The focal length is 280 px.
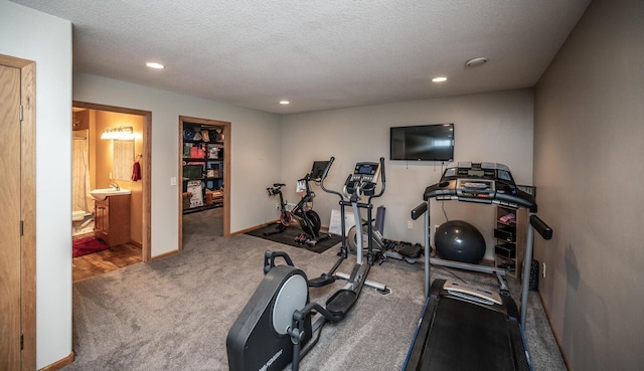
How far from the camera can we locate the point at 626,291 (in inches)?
48.6

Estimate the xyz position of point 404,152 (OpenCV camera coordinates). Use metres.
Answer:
(1.29, -0.52, 4.41)

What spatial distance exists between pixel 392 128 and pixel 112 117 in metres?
4.63

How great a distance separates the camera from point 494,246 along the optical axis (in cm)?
385

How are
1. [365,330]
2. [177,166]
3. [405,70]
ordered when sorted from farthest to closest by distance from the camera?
[177,166] > [405,70] > [365,330]

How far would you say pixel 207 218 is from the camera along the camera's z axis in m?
6.68

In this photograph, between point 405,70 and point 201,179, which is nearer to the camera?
point 405,70

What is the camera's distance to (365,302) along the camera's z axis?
2.76m

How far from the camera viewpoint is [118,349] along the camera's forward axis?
6.81 feet

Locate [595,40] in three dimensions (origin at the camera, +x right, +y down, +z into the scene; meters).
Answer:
(1.60, -0.85, 1.64)

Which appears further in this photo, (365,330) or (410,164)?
(410,164)

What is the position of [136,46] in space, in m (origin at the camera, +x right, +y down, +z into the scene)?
(-1.59, -1.19, 2.39)

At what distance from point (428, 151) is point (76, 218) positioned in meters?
5.70

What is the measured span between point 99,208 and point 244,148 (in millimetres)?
2471

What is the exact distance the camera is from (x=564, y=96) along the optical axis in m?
2.23

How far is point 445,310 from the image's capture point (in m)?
2.24

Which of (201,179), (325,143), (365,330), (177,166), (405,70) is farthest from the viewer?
(201,179)

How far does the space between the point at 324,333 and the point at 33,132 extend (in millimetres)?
2443

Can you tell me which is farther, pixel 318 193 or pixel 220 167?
pixel 220 167

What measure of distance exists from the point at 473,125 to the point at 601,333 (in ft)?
9.91

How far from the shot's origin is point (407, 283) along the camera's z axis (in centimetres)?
321

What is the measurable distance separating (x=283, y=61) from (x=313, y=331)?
2.42m

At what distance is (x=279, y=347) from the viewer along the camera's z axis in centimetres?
177
